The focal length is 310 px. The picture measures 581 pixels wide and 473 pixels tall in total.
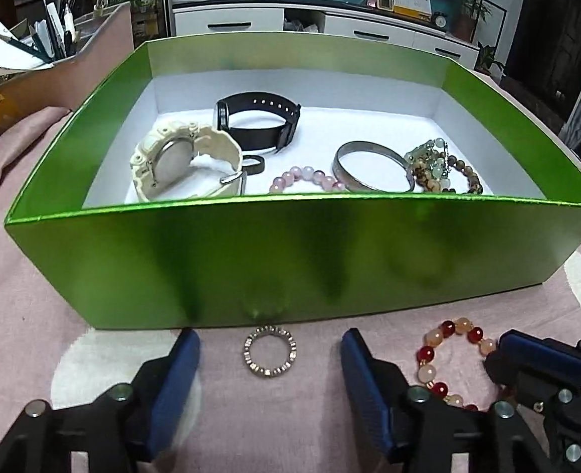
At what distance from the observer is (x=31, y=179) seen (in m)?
0.076

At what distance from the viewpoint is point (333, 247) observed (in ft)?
0.300

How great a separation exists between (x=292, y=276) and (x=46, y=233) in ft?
0.259

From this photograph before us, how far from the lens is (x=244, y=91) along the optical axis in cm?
24.1

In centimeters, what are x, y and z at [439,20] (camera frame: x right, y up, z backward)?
(106.8, 152.2, -157.9)

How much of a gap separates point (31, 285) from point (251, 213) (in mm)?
146

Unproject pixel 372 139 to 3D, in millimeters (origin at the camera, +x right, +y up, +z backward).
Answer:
(67, 79, -236)

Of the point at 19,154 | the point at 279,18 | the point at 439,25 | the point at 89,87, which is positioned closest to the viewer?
the point at 19,154

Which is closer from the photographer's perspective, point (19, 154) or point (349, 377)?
point (349, 377)

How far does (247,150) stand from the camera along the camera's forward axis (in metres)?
0.201

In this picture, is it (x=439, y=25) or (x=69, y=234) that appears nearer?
(x=69, y=234)

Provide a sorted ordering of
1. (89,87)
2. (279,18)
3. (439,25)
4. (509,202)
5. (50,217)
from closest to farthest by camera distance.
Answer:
1. (50,217)
2. (509,202)
3. (89,87)
4. (279,18)
5. (439,25)

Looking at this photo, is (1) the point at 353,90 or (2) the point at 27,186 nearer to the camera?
(2) the point at 27,186

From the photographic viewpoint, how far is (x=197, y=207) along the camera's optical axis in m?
0.071

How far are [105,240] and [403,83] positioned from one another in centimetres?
27.7

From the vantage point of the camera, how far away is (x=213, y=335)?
0.407 ft

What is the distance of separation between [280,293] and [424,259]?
5.4cm

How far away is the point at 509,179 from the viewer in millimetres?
188

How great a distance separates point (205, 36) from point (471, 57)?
234.0 cm

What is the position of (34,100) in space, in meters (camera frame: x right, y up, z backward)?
(-0.278, 0.158, -0.228)

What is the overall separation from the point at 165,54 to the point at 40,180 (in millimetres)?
174

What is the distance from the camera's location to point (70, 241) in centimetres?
7.3

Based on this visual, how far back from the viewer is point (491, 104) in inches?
7.63
